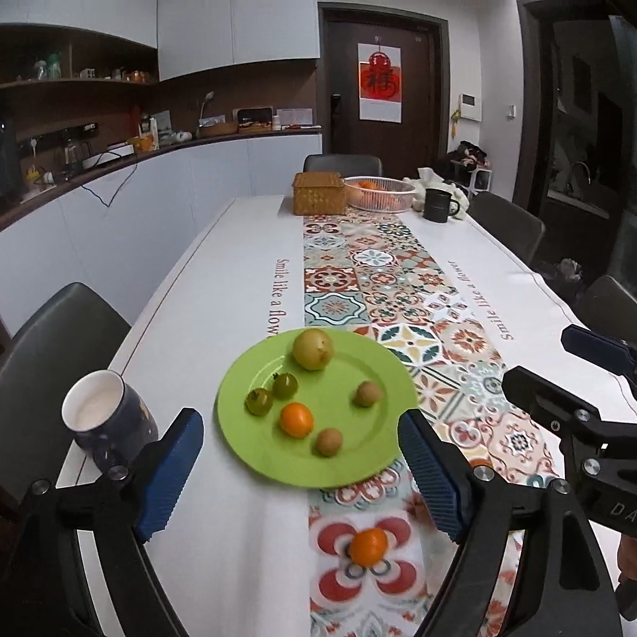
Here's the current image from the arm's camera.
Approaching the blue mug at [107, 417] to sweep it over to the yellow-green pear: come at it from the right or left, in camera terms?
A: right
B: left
B
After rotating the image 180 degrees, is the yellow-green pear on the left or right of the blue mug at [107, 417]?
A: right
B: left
B
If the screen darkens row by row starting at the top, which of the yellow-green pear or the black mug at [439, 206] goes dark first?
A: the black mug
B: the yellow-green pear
A
